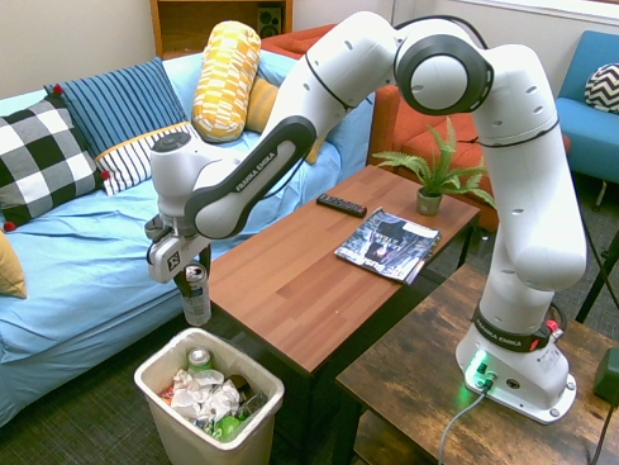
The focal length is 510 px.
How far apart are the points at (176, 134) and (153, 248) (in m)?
0.205
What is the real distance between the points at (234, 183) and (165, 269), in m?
0.254
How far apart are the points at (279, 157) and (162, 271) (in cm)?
32.8
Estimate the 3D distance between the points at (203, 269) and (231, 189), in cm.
34.5
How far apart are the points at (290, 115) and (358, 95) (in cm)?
10.5
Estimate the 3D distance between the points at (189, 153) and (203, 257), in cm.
27.7
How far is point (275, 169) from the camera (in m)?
0.761
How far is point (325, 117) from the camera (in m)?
0.750
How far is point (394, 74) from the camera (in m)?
0.733
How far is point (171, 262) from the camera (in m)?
0.936
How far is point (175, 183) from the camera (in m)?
0.857
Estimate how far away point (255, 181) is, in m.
0.769
